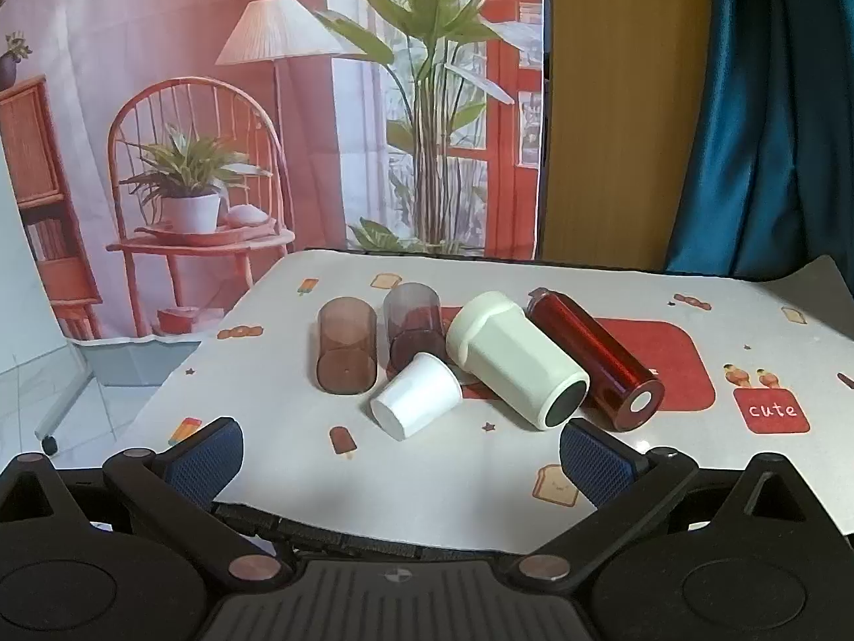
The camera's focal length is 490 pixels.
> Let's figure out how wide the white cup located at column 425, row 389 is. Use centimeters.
6 centimeters
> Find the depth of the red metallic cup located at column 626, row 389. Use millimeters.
423 millimeters
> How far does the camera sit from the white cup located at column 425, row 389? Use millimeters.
444 millimeters
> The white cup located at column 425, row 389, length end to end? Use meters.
0.08 meters
